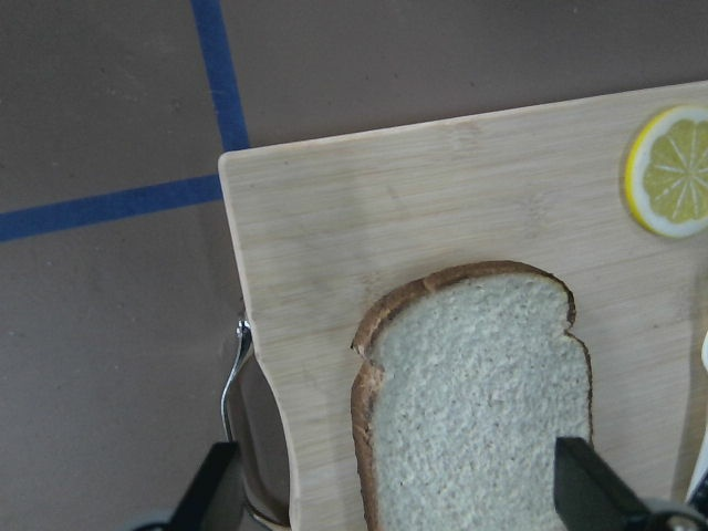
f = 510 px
Give me the direct distance from pixel (87, 392) to pixel (47, 469). (in centimeters)
3.6 cm.
Guess how far pixel (108, 102) is from the lens. (in centimeters)
18.3 cm.
Estimate the camera's range to pixel (28, 362). (in centimeters)
19.3 cm.
In this picture, how far from the camera is pixel (87, 392) (centimeters)?
20.0 cm.
